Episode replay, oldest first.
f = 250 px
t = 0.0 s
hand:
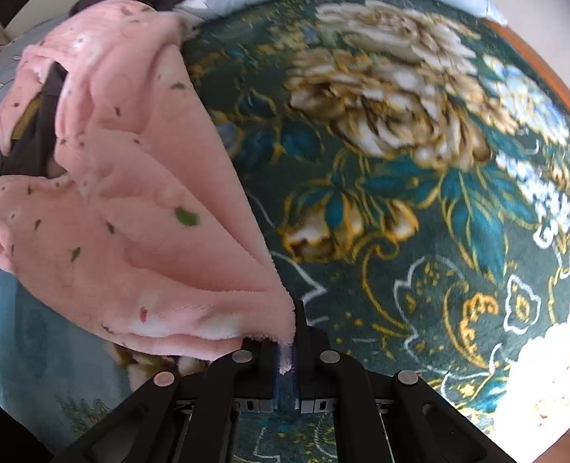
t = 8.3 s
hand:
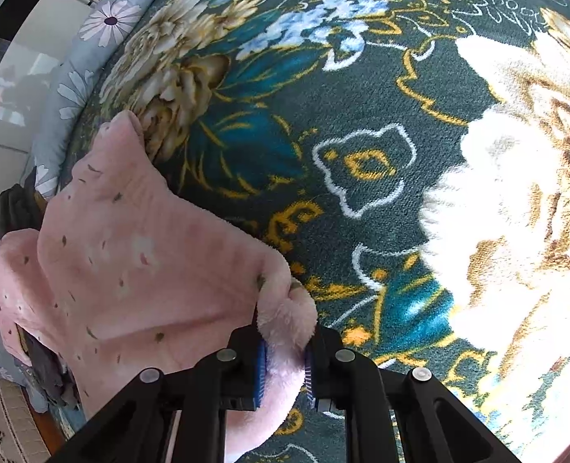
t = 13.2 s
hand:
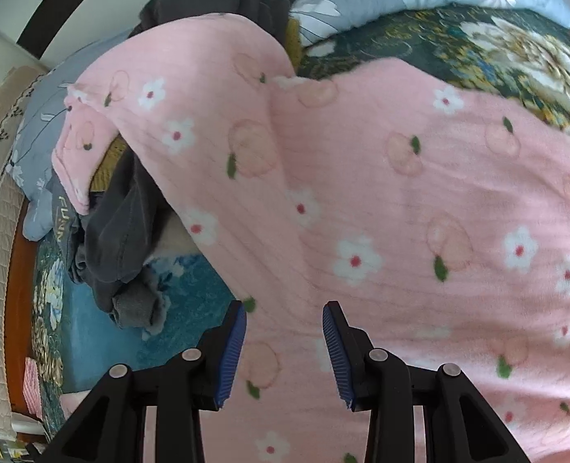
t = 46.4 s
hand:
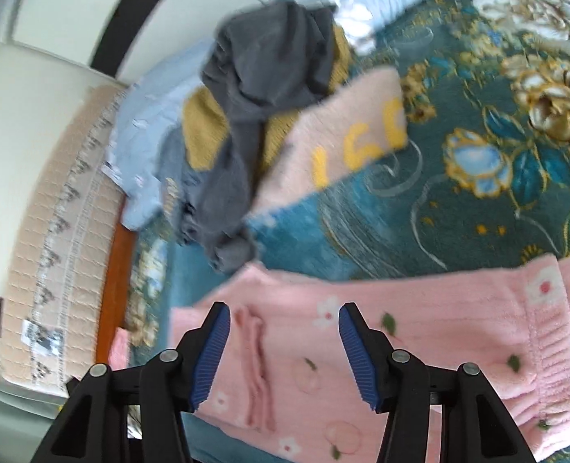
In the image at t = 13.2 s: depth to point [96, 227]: 25.3 centimetres
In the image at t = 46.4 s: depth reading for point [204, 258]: 52.7 centimetres
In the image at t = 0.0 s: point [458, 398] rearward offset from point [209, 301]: 2.4 centimetres
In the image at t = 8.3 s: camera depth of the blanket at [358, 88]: 13.4 centimetres
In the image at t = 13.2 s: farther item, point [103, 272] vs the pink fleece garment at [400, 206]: point [103, 272]
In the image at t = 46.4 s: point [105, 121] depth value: 107.9 centimetres
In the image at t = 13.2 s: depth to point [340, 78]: 20.1 centimetres
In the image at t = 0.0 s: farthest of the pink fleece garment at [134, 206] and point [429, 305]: point [429, 305]
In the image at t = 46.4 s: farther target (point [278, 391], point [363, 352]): point [278, 391]
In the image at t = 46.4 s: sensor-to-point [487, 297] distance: 14.8 centimetres
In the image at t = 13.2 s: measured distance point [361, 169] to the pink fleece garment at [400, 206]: 4.3 centimetres
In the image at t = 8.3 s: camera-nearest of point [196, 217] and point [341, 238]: point [341, 238]
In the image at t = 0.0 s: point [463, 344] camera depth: 14.5 centimetres
